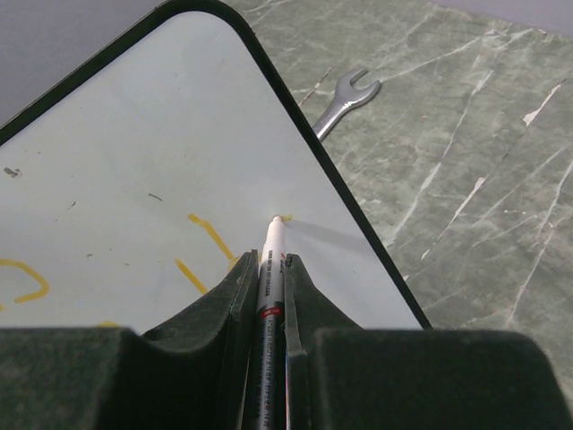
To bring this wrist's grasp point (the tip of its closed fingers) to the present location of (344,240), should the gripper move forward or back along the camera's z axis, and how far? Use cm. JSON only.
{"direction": "forward", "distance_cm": 5.3}

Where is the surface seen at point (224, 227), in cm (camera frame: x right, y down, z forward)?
(-3.1, 0.6, 19.4)

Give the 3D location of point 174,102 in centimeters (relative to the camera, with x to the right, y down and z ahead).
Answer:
(-4.8, -4.8, 16.5)

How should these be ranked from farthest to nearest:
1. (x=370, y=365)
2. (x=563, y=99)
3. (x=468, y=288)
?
(x=563, y=99) > (x=468, y=288) > (x=370, y=365)

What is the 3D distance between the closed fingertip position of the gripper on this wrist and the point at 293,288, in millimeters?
43

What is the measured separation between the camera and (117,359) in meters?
0.036

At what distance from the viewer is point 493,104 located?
36.3 centimetres

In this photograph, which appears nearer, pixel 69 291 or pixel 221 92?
pixel 221 92

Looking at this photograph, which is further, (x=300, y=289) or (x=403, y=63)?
(x=403, y=63)

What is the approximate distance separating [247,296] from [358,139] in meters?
0.334

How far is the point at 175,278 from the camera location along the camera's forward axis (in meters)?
0.206

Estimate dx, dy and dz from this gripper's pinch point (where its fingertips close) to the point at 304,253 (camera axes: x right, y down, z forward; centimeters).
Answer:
(1.5, 0.2, 5.5)

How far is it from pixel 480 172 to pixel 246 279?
300 millimetres

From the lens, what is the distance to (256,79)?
163mm

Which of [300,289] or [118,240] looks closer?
[300,289]

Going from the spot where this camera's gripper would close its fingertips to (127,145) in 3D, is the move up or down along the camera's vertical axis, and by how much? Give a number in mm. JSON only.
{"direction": "up", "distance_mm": 49}

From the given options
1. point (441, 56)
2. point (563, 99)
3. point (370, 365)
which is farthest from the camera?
point (441, 56)

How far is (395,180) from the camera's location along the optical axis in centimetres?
37.6

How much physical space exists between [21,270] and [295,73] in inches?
15.12

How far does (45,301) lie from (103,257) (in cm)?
4.5

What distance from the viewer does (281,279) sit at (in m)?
0.122

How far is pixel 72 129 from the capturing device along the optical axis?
167 mm

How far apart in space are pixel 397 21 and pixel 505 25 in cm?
11.6

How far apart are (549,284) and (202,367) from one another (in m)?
0.319

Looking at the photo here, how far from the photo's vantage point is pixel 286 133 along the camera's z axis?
0.573 feet

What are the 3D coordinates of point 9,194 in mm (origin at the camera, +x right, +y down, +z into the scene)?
(-128, -9, 178)

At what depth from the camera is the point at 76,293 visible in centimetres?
20.5
